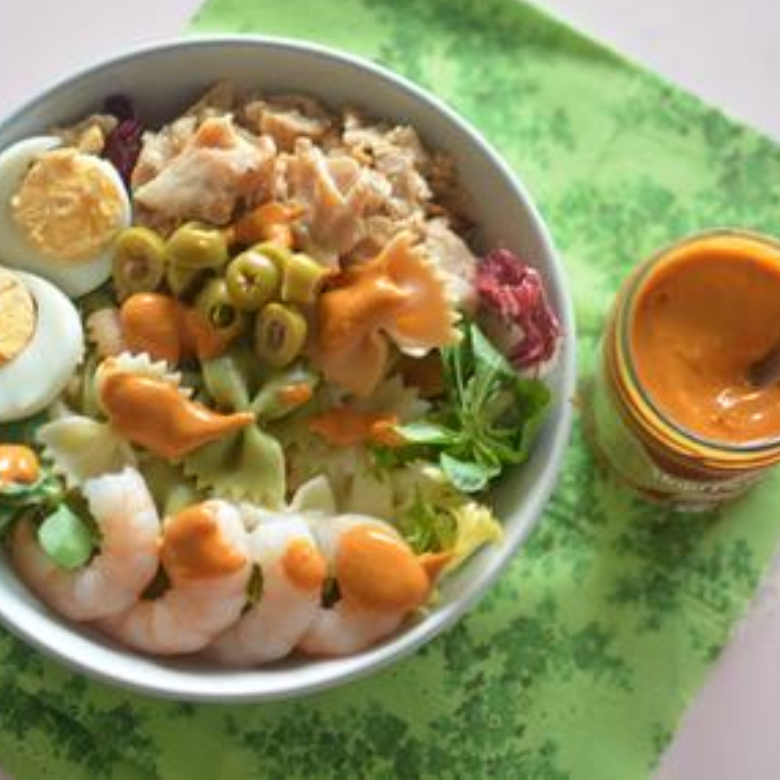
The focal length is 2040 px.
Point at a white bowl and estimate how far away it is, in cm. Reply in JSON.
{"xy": [162, 102], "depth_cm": 61.4}
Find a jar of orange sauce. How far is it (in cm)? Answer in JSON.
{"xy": [704, 368], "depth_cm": 60.4}
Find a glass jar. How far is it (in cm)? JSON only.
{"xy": [663, 433], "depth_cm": 58.5}
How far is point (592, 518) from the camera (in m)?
0.632
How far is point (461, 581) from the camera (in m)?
0.570
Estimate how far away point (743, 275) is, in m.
0.607
